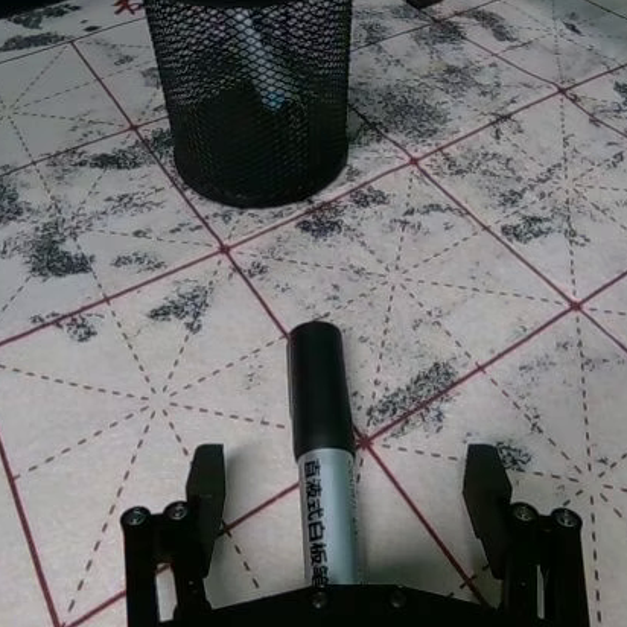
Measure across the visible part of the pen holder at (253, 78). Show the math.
Actual size: about 7.5 cm
Opposite edges: (155, 58), (349, 58)
Apparent size = 349 - 155 = 194 px
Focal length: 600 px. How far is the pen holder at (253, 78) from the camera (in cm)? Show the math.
Distance from the camera = focal length * actual size / apparent size = 600 * 7.5 / 194 = 23.2 cm
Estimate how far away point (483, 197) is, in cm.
26.7
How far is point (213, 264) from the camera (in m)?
0.242
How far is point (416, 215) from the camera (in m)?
0.260
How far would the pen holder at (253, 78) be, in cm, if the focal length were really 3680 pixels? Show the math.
Distance from the camera = focal length * actual size / apparent size = 3680 * 7.5 / 194 = 142.3 cm
